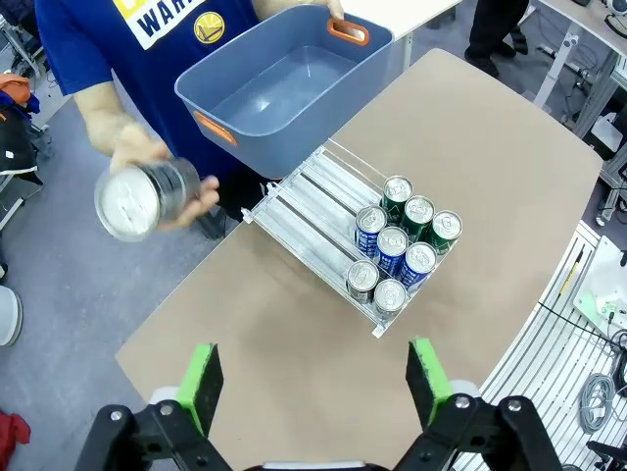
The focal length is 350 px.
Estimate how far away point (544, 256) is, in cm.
65.5
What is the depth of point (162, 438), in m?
0.086
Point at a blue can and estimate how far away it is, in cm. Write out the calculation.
Location: (393, 240)
Edges: (377, 245), (403, 255)
Size in pixels = sqrt((403 - 377)**2 + (255 - 245)**2) = 28 px
Real size ~ 4.4 cm
Depth = focal length * real size / size in pixels = 350 * 4.4 / 28 = 55.0 cm
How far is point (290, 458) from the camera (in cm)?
57.5
